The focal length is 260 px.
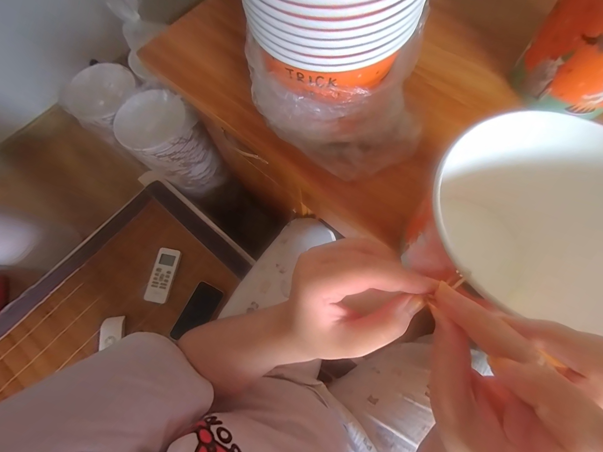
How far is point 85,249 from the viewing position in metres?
0.702

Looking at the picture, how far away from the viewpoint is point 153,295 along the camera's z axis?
63.0cm

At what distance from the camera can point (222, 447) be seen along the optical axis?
0.239 meters

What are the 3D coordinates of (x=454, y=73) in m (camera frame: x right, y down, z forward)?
(0.221, -0.221, 0.377)

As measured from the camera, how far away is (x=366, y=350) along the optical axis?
0.177m

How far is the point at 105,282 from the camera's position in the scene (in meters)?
0.657

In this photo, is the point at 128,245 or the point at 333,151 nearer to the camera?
the point at 333,151

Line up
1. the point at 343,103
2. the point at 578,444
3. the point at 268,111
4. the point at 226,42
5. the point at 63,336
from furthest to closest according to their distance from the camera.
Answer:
1. the point at 63,336
2. the point at 226,42
3. the point at 268,111
4. the point at 343,103
5. the point at 578,444

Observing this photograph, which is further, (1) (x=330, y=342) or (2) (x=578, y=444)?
(1) (x=330, y=342)

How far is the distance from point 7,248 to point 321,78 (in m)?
1.067

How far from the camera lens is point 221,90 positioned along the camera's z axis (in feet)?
1.394

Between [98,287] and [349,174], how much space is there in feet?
2.266

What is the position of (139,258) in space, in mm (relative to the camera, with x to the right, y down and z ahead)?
(-418, 85, 673)

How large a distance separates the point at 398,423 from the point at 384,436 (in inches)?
1.21

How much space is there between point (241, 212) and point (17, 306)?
2.228ft

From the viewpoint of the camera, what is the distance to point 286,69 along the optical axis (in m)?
0.246

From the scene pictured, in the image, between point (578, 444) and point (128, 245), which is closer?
point (578, 444)

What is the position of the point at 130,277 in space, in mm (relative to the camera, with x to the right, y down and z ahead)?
(-432, 130, 658)

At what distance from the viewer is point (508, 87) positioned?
36.5cm

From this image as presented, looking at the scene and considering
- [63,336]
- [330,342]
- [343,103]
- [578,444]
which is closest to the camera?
[578,444]

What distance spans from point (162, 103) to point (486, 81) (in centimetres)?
61.7

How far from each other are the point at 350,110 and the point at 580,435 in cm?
26.7

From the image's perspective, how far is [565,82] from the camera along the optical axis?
0.309 metres
